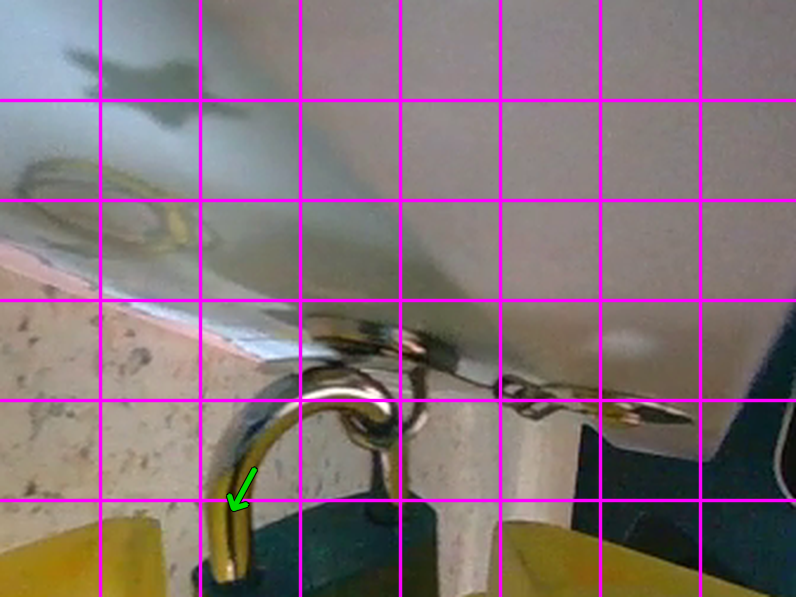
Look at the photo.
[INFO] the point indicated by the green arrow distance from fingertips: 1.5 cm
